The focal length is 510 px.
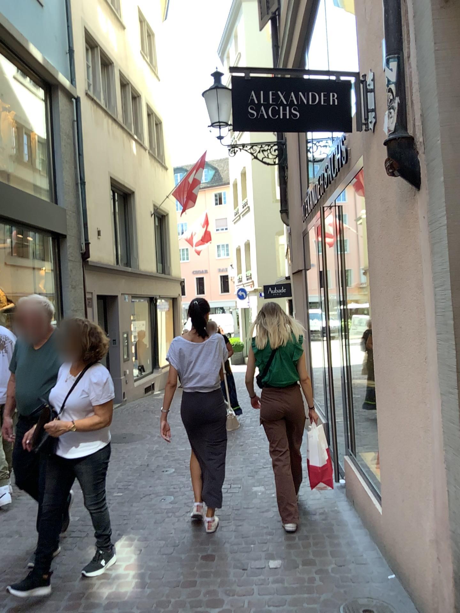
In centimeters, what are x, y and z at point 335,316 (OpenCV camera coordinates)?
(92, 10, 451)

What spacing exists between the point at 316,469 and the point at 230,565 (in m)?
0.97

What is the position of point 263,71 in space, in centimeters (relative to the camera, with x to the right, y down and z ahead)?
(17, -123, 269)

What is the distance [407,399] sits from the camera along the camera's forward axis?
251 cm

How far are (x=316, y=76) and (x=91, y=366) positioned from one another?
2.08 metres

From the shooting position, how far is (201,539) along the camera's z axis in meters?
3.48

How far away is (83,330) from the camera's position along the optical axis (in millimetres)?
2994

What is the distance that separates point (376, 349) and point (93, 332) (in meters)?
1.69

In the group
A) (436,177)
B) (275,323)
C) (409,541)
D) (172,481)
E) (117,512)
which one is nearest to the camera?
(436,177)

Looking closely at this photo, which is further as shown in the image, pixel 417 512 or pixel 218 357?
pixel 218 357

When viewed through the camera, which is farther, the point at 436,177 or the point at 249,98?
the point at 249,98

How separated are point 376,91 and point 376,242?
2.94 feet

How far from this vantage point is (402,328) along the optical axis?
2.54 metres

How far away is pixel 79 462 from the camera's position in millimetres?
3010

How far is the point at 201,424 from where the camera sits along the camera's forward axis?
3.75 m

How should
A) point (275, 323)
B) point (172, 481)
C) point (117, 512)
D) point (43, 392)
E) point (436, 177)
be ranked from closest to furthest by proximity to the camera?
1. point (436, 177)
2. point (43, 392)
3. point (275, 323)
4. point (117, 512)
5. point (172, 481)

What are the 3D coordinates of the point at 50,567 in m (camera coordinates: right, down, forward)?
(-1.10, 1.61, 3.11)

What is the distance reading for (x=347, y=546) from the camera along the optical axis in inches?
128

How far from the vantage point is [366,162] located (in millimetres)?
3090

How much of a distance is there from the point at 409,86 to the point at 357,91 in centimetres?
72

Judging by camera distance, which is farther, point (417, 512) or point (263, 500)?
point (263, 500)

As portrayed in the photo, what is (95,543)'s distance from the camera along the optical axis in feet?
11.0

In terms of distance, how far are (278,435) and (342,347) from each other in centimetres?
119
